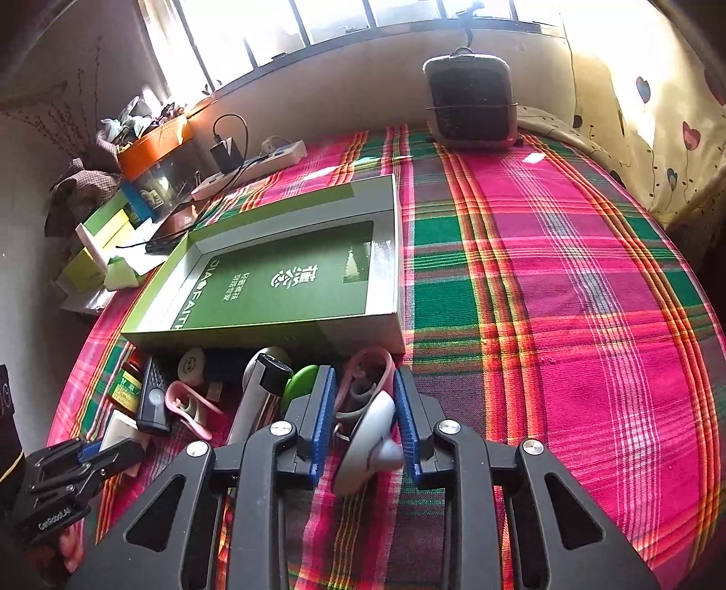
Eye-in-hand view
distance from camera to the black speaker at (472, 109)	26.1 cm
lens-to-pixel (297, 80) distance	43.7 cm
more distant: the grey-white panda toy at (370, 438) or the open green box at (272, 331)	The open green box
camera range to pixel (248, 356)	15.6 cm
